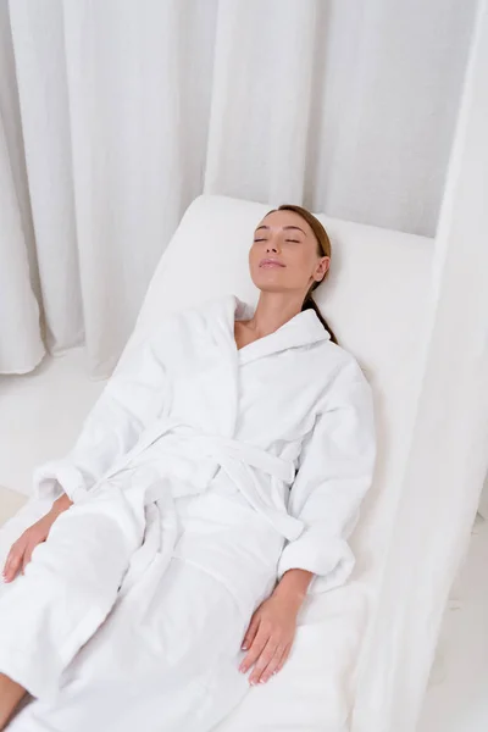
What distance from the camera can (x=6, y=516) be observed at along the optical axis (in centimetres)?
168

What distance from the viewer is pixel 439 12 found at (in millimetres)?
1470

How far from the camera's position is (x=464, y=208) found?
2.12 feet

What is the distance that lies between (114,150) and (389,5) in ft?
2.55

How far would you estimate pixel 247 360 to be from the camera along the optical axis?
1.35m

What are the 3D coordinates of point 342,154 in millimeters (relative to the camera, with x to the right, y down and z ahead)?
(227, -488, 1662)

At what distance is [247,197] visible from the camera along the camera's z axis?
1816 millimetres

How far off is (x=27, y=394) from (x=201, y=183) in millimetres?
794

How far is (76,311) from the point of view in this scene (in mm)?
2242

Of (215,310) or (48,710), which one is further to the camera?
(215,310)

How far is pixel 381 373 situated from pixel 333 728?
2.11 ft

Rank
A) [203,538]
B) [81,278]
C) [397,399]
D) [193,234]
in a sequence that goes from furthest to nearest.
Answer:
[81,278]
[193,234]
[397,399]
[203,538]

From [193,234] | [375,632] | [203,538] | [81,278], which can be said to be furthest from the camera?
[81,278]

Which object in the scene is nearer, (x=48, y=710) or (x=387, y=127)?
(x=48, y=710)

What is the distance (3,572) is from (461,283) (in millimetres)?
893

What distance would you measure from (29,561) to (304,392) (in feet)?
1.80

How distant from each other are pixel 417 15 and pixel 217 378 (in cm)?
87

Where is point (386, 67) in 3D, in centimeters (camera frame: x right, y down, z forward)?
(31, -64, 155)

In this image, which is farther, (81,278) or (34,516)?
(81,278)

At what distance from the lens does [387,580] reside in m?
0.86

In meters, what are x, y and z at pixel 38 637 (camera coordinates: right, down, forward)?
(-0.27, 0.35, 0.93)

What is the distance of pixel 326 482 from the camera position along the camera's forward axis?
1.25m

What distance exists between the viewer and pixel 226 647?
3.42 ft
